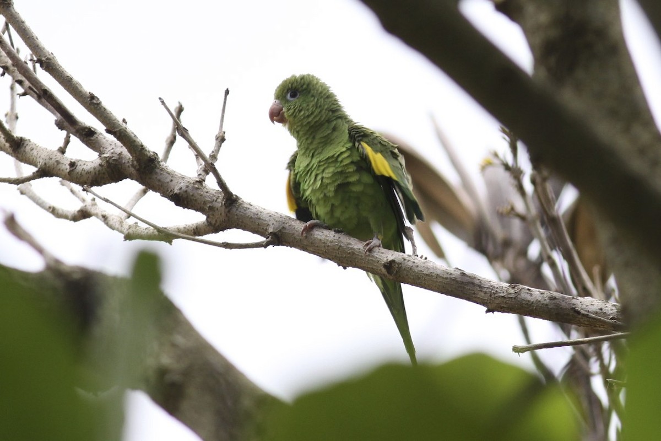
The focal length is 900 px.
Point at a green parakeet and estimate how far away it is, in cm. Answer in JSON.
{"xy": [346, 178], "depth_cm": 68.1}
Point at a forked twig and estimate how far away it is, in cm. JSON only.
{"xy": [201, 155], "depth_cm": 52.2}
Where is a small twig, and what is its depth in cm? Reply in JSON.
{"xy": [185, 236], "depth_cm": 51.1}
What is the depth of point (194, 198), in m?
0.552
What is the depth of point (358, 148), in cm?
68.9
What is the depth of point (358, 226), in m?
0.687
